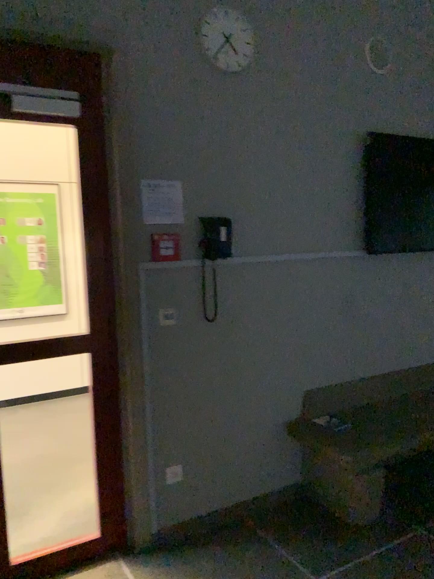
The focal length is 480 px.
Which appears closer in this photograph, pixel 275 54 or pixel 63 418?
pixel 275 54

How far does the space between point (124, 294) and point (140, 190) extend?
1.65 feet

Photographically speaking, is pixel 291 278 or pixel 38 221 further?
pixel 38 221

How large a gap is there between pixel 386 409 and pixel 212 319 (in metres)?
1.20

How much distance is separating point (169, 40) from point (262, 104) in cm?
59

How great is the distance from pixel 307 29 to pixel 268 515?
2693 millimetres

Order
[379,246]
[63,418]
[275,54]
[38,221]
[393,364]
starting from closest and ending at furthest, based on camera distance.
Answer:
[275,54]
[379,246]
[393,364]
[63,418]
[38,221]

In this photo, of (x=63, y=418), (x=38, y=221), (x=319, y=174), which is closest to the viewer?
(x=319, y=174)

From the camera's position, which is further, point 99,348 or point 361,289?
point 361,289

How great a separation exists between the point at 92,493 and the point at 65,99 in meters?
2.21

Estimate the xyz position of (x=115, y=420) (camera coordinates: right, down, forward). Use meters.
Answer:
(-0.49, 0.67, 2.33)

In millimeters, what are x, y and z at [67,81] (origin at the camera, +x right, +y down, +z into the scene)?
(-660, -897, 2137)

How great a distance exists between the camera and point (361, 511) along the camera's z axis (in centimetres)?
249

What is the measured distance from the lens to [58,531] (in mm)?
2555

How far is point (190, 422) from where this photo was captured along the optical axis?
2.50 meters

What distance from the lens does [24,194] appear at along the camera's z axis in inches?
177

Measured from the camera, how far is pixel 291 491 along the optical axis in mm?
2799

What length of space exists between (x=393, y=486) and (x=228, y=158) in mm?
2124

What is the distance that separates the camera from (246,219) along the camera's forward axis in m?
2.60

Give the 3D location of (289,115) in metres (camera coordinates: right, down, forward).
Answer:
(0.41, -0.94, 2.69)

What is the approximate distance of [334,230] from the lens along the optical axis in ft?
9.56

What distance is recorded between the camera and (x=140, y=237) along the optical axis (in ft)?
7.58

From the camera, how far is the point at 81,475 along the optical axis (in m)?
3.20
